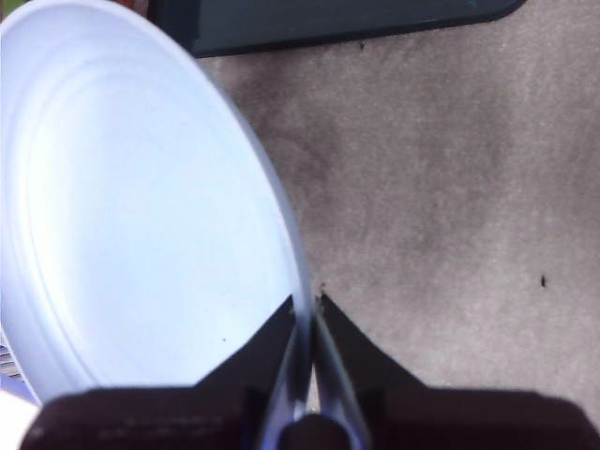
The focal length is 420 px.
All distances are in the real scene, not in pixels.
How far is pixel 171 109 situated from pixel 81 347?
0.139m

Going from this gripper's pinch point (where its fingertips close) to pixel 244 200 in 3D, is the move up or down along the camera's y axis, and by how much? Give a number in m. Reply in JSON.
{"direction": "up", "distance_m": 0.038}

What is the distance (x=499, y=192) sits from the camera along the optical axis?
223 mm

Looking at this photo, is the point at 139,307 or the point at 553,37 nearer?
the point at 139,307

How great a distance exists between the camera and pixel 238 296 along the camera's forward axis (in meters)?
0.158

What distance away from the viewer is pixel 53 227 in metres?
0.208

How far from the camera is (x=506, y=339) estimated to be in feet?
0.713

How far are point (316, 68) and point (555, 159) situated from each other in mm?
150

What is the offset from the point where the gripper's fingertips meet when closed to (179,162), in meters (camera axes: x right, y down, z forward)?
(-0.049, -0.052, 0.035)

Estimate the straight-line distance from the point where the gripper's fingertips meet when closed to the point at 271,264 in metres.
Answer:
0.029

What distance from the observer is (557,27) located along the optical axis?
215 mm

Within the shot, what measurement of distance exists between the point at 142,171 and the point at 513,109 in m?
0.185

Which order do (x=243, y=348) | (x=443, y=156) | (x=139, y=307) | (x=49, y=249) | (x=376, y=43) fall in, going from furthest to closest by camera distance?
1. (x=376, y=43)
2. (x=443, y=156)
3. (x=49, y=249)
4. (x=139, y=307)
5. (x=243, y=348)

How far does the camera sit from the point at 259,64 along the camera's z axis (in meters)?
0.294

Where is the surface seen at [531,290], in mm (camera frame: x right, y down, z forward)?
(112, 33, 214)

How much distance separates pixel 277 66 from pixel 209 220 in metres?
0.168

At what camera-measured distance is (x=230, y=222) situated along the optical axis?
0.152 meters

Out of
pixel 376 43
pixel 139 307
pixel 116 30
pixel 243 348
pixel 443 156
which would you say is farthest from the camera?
pixel 376 43

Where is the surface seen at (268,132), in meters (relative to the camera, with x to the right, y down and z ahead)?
(-0.026, -0.062, 0.287)

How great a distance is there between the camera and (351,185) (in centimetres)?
26.0

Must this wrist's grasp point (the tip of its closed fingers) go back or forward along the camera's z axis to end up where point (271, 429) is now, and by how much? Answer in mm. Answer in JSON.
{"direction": "back", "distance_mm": 42}

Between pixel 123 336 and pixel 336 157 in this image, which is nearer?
pixel 123 336

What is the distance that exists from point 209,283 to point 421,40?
0.604 ft

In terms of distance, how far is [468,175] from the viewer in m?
0.230

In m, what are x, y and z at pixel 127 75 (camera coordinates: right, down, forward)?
(-0.065, -0.054, 0.154)

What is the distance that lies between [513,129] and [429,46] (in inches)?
2.67

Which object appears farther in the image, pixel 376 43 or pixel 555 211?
pixel 376 43
